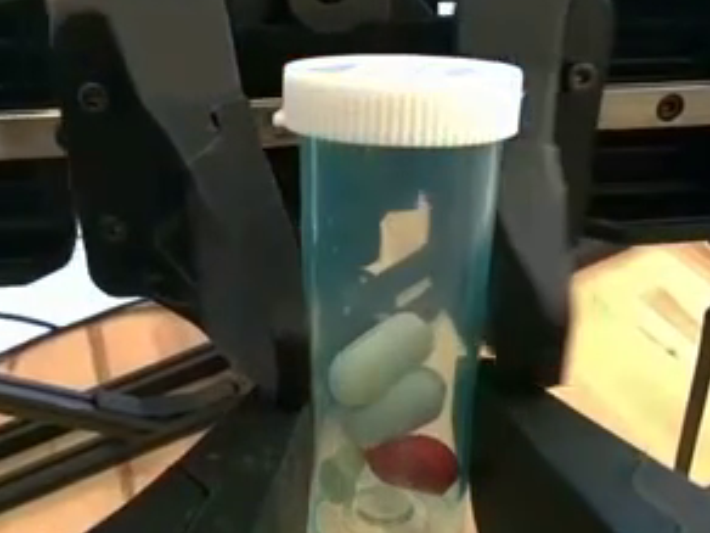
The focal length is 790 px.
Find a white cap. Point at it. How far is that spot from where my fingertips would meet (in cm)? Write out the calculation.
Where the fingertips would meet: pixel (394, 393), depth ≈ 10.9 cm
White cap: pixel (407, 101), depth ≈ 8.3 cm
Ahead = object depth - fingertip depth = 8.3 - 10.9 = -2.6 cm
Right of the fingertips ≈ -0.1 cm
Down from the fingertips ≈ -3.5 cm
Distance = sqrt(ahead^2 + right^2 + down^2) = sqrt((-2.6)^2 + (-0.1)^2 + (-3.5)^2) = 4.4 cm
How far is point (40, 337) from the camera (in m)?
0.751
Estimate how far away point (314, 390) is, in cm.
10.0
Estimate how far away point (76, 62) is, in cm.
13.8
